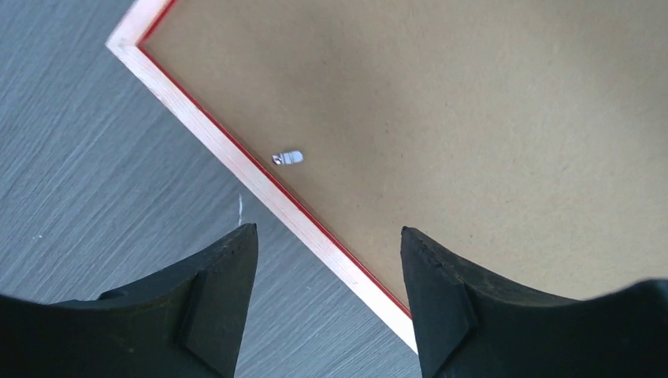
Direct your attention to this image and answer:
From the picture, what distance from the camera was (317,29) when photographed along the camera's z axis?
0.21 meters

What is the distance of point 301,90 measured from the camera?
224mm

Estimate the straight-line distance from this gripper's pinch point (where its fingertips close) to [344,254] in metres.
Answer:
0.10

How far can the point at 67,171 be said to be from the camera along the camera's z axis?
0.26 m

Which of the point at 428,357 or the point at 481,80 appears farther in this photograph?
the point at 481,80

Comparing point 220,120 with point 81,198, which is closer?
point 220,120

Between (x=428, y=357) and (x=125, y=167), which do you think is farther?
(x=125, y=167)

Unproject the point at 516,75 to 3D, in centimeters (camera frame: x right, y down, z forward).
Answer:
(11.3, -7.1, 20.9)

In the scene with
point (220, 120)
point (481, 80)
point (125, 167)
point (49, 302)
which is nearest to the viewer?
point (481, 80)

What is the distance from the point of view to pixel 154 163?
25.5cm

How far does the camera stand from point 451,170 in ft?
0.74

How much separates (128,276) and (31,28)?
19.6cm

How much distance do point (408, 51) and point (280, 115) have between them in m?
0.09

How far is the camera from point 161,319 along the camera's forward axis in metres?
0.07

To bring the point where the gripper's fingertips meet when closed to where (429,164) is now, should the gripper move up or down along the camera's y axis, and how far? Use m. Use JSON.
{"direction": "up", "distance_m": 0.036}

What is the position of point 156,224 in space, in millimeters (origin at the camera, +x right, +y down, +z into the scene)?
(-140, 26, 267)

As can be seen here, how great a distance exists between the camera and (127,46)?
0.22 metres

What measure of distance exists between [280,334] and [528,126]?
0.789 ft

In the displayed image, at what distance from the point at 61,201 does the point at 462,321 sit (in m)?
0.31

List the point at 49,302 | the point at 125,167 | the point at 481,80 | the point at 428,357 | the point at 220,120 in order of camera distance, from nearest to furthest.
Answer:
the point at 428,357
the point at 481,80
the point at 220,120
the point at 125,167
the point at 49,302

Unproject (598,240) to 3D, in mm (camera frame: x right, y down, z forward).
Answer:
(180, 33, 228)

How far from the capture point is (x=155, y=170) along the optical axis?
0.841ft

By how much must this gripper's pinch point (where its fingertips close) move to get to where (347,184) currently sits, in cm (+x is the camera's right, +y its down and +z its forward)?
(1.2, -2.2, 8.6)

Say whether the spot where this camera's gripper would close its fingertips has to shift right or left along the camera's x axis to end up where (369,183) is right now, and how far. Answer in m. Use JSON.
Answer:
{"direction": "right", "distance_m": 0.027}

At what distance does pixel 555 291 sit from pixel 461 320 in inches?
8.21

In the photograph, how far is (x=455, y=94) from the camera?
0.21 metres

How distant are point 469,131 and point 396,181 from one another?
56 millimetres
